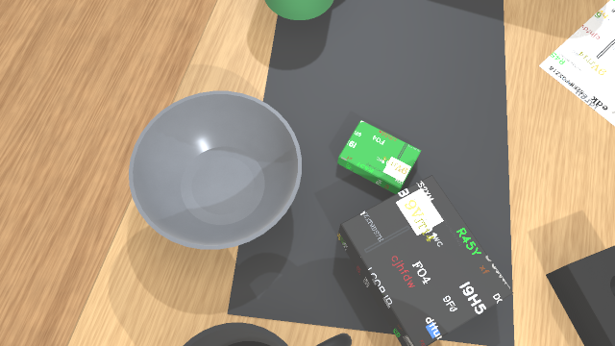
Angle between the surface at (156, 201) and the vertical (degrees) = 33
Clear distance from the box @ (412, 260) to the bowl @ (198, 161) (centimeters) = 4
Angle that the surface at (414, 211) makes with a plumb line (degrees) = 90
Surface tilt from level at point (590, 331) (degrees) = 90
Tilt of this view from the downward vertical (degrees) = 22
